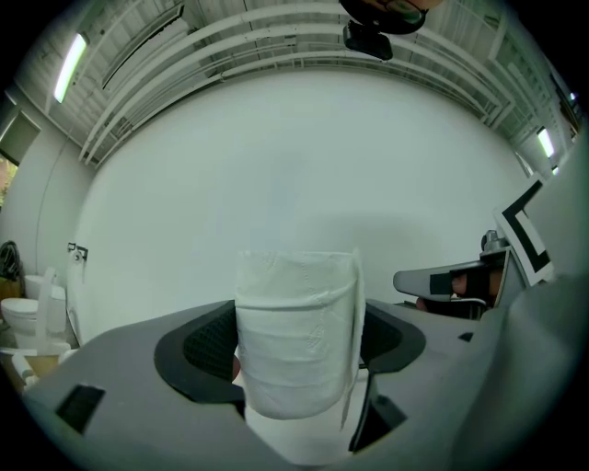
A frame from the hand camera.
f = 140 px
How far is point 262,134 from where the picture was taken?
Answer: About 418 millimetres
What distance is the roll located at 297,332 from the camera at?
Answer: About 88 millimetres
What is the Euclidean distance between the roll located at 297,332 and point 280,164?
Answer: About 385 millimetres
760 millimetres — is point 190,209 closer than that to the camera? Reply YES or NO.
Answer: YES
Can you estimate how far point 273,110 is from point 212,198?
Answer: About 465 millimetres
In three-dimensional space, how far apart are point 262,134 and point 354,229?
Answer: About 436 millimetres
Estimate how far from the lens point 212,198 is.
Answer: About 353 millimetres
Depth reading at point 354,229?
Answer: About 284 millimetres
